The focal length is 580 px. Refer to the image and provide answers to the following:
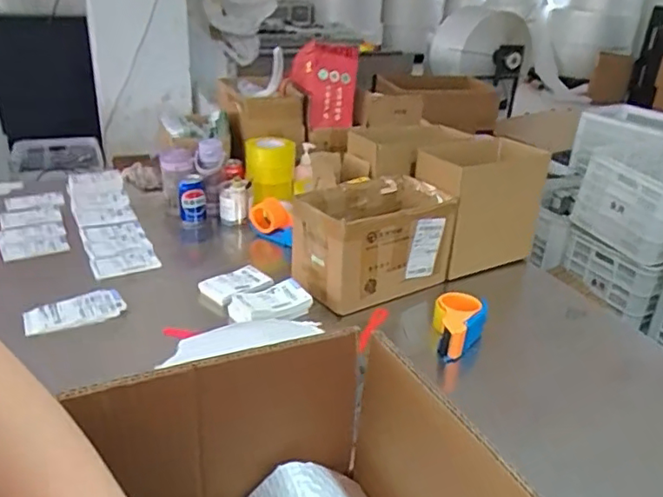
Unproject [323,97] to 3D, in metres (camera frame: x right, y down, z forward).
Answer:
(-0.021, -0.396, 1.518)

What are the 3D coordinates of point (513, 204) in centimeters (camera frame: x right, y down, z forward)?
(37.1, -9.0, 118.3)

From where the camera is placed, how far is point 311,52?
4.918 feet

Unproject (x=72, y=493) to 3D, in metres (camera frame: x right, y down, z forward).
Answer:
(-0.128, 0.120, 0.286)

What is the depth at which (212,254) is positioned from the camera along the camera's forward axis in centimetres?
146.4

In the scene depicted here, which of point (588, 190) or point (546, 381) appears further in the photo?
point (588, 190)

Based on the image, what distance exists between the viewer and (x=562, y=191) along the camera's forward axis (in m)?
2.561

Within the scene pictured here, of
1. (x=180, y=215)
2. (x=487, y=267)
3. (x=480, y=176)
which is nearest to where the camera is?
(x=480, y=176)

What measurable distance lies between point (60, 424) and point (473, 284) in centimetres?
108.2

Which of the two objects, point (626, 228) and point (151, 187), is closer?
point (151, 187)

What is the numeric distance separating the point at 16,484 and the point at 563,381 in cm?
106.6

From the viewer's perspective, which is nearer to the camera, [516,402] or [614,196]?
[516,402]

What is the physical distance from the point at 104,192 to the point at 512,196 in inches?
38.13

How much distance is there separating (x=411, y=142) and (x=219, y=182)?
1.637 feet

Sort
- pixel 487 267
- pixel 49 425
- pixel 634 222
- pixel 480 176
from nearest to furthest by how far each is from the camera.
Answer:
pixel 49 425 < pixel 480 176 < pixel 487 267 < pixel 634 222

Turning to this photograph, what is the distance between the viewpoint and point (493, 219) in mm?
1183

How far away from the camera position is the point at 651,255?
2002 millimetres

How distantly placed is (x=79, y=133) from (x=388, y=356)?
2424mm

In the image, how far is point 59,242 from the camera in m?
1.244

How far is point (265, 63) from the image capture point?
2.769 metres

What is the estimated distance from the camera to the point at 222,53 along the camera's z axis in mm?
2709

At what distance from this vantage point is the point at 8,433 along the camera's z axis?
280 mm

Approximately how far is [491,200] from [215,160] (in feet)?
2.088
